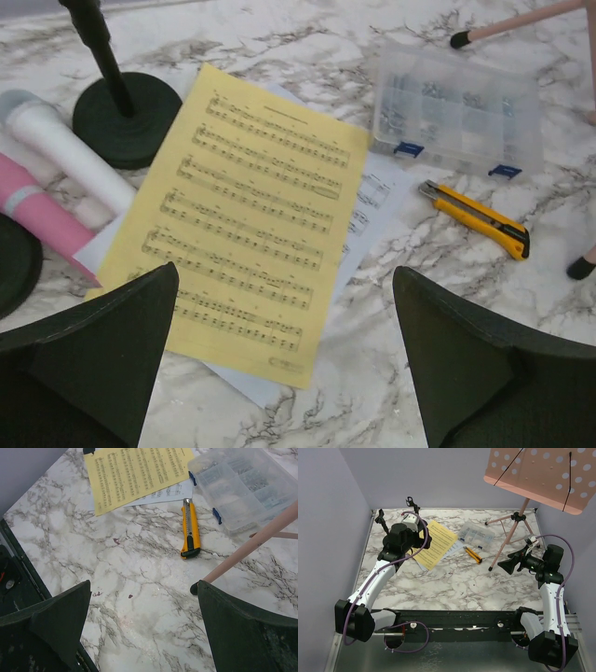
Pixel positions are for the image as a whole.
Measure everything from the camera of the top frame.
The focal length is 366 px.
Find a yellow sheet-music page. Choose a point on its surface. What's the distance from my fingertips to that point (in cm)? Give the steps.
Where the fingertips would meet: pixel (284, 275), depth ≈ 14.9 cm
Yellow sheet-music page: pixel (247, 219), depth ≈ 37.4 cm
Forward = object depth - fingertip depth = 37.4 - 14.9 = 22.5 cm
Right of the fingertips ≈ -4.8 cm
Down from the fingertips ≈ -2.8 cm
Distance = √(forward² + right² + down²) = √(22.5² + (-4.8)² + (-2.8)²) = 23.2 cm
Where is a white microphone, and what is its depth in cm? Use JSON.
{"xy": [64, 150], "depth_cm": 34.1}
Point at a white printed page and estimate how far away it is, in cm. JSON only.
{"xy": [373, 202], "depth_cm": 41.5}
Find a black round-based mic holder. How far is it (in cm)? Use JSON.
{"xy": [124, 120], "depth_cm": 37.8}
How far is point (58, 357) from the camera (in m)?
0.077
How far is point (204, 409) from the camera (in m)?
0.325
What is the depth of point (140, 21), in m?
0.444
